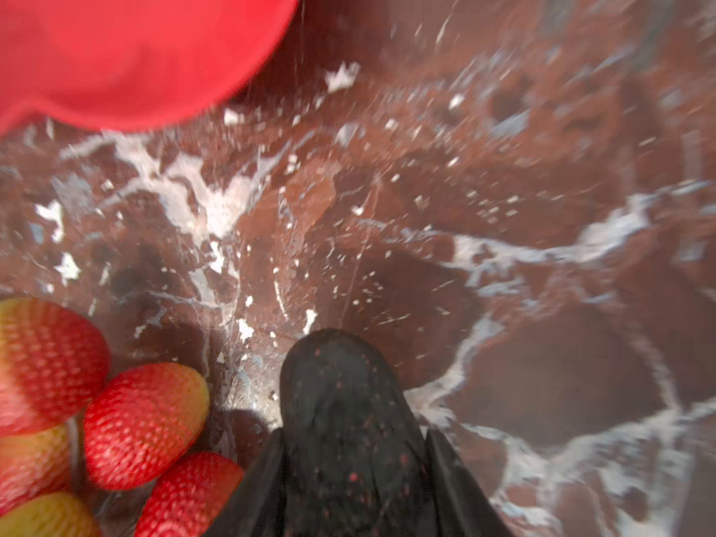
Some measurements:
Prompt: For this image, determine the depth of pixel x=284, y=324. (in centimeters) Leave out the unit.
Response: 13.1

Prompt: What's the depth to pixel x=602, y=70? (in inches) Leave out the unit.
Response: 5.3

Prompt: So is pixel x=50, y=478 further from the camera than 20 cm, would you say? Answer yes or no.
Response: No.

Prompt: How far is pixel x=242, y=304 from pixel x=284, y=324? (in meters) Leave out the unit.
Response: 0.020

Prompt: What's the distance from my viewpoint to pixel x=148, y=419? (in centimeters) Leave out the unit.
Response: 9.7

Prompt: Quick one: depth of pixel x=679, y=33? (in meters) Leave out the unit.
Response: 0.134

